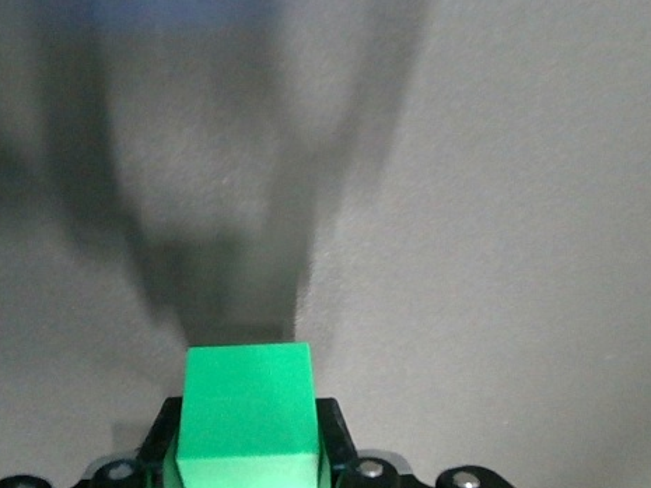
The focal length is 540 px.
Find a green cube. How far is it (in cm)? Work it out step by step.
Position in the image: (248, 435)
Opposite edges: (180, 435), (317, 428)
Span in pixels = √((317 − 180)² + (435 − 428)²) = 137 px
Actual span ≈ 3.4 cm
Depth = focal length × actual span ÷ span in pixels = 540 × 3.4 ÷ 137 = 13.4 cm
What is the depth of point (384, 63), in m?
0.13
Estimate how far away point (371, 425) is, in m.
0.21
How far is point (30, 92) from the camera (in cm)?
12.3
